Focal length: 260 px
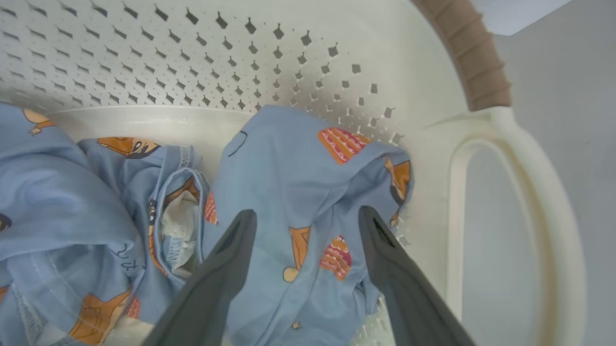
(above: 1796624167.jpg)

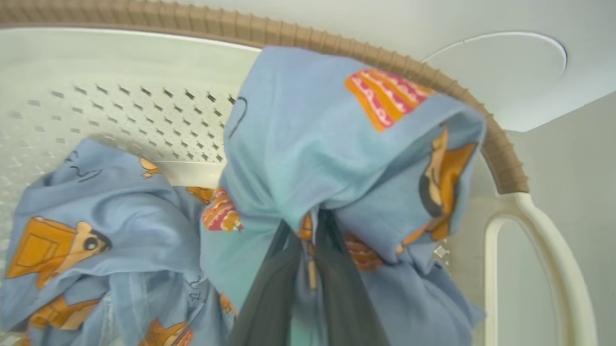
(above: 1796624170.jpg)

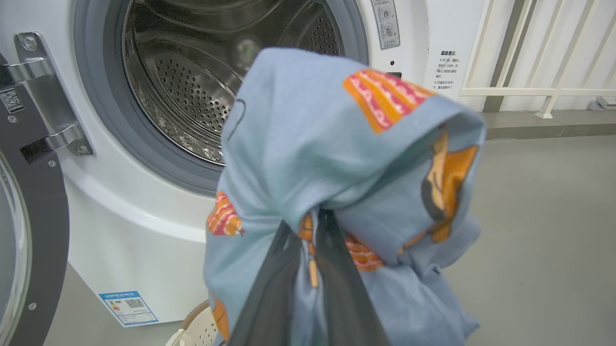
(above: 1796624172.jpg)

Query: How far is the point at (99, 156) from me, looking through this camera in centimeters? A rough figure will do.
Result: 31
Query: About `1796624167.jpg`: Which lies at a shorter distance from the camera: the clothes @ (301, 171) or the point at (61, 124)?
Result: clothes @ (301, 171)
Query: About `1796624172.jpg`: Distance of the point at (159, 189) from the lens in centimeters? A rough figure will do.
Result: 35
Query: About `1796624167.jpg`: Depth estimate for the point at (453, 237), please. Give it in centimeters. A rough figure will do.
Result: 9
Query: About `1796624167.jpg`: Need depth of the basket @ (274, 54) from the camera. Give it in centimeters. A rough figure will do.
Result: 12
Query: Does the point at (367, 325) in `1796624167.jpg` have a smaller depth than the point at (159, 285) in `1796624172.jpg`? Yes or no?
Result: yes
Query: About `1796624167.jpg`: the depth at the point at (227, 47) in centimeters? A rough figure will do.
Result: 12
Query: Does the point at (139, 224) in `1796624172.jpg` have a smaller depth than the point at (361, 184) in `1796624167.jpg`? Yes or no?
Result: no
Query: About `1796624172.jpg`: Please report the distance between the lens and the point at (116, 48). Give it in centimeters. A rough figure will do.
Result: 27
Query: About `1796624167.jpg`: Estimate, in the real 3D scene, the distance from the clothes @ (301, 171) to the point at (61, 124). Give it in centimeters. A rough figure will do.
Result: 16
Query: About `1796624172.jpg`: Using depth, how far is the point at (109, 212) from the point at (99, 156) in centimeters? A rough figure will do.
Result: 8
